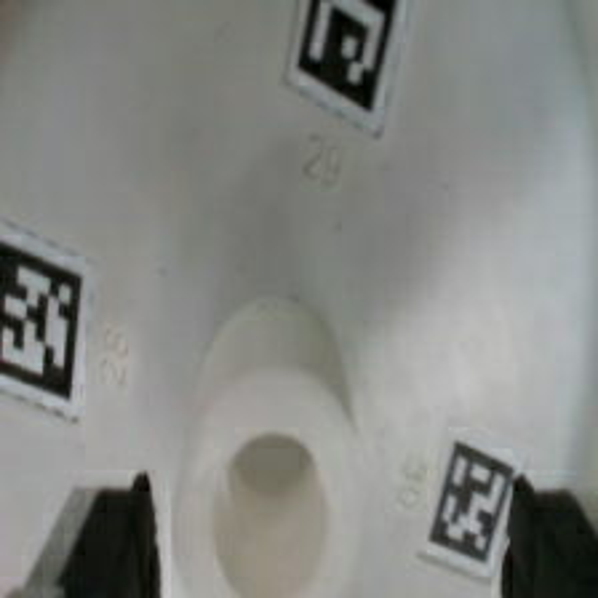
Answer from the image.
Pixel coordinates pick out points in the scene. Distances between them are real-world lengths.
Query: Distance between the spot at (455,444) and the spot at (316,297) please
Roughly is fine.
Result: approximately 49 mm
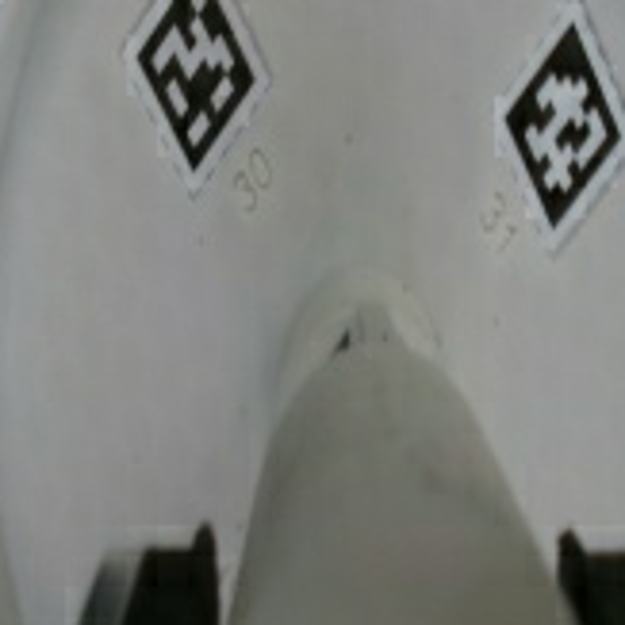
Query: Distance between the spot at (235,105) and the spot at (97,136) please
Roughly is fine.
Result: approximately 33 mm
